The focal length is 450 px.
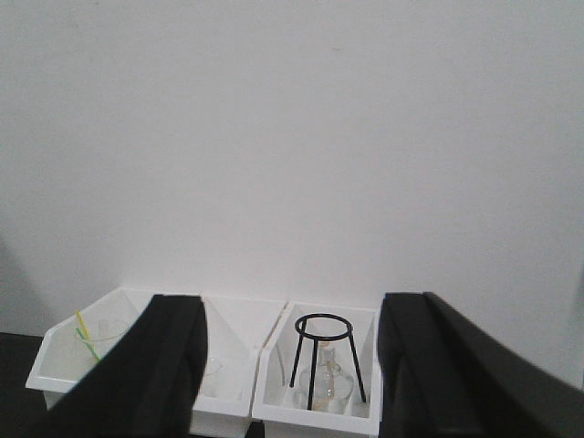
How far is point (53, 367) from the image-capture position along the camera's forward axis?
0.642 m

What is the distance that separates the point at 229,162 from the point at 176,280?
23.6cm

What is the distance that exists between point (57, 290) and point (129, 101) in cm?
38.7

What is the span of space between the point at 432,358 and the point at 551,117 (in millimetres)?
679

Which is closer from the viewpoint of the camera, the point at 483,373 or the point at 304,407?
the point at 483,373

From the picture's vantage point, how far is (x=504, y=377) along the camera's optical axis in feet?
0.244

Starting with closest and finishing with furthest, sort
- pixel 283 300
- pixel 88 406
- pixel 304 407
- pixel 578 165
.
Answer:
pixel 88 406 → pixel 304 407 → pixel 578 165 → pixel 283 300

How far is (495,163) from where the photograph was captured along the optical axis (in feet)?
2.217

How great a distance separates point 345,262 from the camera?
0.744 metres

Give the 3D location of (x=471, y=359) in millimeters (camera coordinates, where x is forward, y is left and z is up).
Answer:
(82, -33, -28)

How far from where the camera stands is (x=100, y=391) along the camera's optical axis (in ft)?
0.252

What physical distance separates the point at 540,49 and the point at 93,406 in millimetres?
728

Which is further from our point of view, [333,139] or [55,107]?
[55,107]

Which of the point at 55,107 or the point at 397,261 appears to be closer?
the point at 397,261

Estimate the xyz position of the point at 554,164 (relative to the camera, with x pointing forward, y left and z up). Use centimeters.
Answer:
(66.1, -38.3, 5.6)

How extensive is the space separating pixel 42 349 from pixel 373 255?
507mm

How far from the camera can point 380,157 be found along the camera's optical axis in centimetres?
70.5

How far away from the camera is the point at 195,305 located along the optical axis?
11.0 centimetres

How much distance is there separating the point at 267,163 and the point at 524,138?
38.7cm

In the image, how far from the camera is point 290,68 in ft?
2.327

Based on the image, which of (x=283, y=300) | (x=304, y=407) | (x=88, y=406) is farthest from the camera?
(x=283, y=300)

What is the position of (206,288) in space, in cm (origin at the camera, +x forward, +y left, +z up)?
(79.9, 14.9, -15.2)

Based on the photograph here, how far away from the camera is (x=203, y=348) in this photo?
11.2cm
